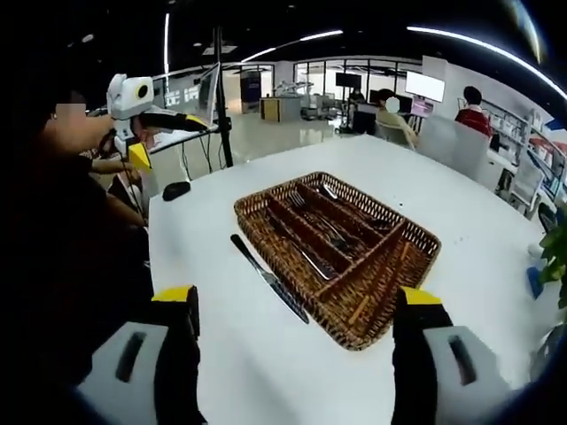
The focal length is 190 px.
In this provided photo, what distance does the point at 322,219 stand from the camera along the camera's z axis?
15.60 inches

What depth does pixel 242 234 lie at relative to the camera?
373 millimetres

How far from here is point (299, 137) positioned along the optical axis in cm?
377.6

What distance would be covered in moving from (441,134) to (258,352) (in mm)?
1267

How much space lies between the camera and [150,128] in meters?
0.238

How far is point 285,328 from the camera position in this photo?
0.224 meters

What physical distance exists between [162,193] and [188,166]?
2734mm

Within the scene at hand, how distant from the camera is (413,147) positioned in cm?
166.1

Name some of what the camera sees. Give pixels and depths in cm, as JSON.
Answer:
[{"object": "knife", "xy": [270, 276], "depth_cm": 29.2}, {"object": "wicker tray", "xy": [415, 238], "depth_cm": 31.6}]

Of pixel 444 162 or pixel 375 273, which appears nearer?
pixel 375 273

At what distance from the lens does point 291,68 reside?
18.067 feet

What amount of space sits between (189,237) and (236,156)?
9.562 feet

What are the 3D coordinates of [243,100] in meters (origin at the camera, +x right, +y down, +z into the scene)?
(-1.770, -3.746, 5.597)

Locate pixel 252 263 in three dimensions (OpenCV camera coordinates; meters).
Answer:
(-0.074, 0.098, 0.315)

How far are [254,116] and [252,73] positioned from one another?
168.3 centimetres

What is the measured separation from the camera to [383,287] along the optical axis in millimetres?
258

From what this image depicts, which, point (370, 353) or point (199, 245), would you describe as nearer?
point (370, 353)
